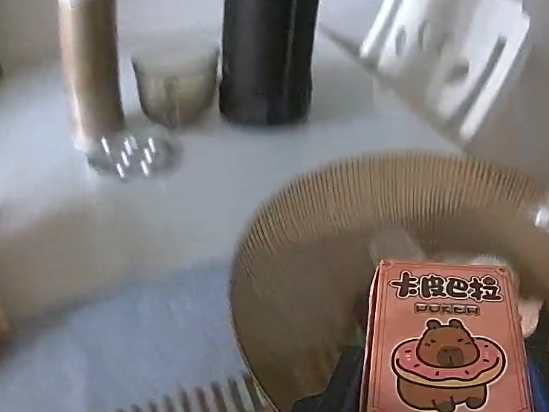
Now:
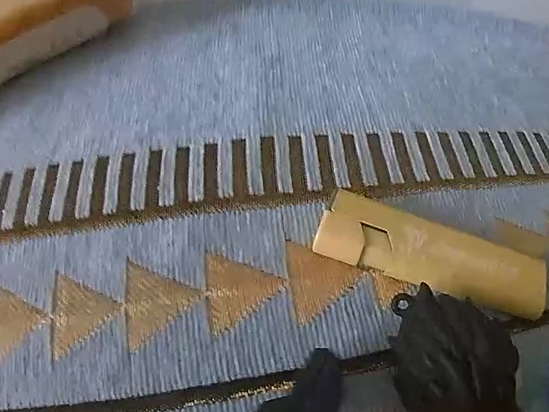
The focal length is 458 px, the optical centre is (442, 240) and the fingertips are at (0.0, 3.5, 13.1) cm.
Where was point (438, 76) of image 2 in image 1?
[203, 335]
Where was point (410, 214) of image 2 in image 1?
out of view
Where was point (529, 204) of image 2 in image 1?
out of view
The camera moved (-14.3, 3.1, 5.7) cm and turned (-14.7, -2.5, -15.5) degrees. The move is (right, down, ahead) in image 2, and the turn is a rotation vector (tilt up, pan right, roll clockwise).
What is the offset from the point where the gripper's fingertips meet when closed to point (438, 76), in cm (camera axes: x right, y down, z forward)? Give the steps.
In image 1: (203, 335)
Lens distortion: too large to triangulate
Depth ~ 21.4 cm
Right of the camera ~ -0.2 cm
Down from the camera ~ -8.0 cm
Offset = (right, down, depth) - fingertips = (-0.2, -8.0, 21.4) - (0.0, 3.5, 13.1) = (-0.2, -11.5, 8.3) cm
Would closing now pinch that exact spot? no
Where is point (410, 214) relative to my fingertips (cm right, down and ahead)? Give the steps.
In image 1: out of view, so can't triangulate
Depth ~ 15.1 cm
Right of the camera = (x - centre x) * depth / focal length = (410 - 442) * 15.1 / 458 = -1.1 cm
Down from the camera = (y - centre y) * depth / focal length = (214 - 240) * 15.1 / 458 = -0.9 cm
Offset = (right, down, depth) - fingertips = (-1.1, -0.9, 15.1) - (0.0, 3.5, 13.1) = (-1.1, -4.4, 2.0) cm
Would closing now pinch that exact spot? no
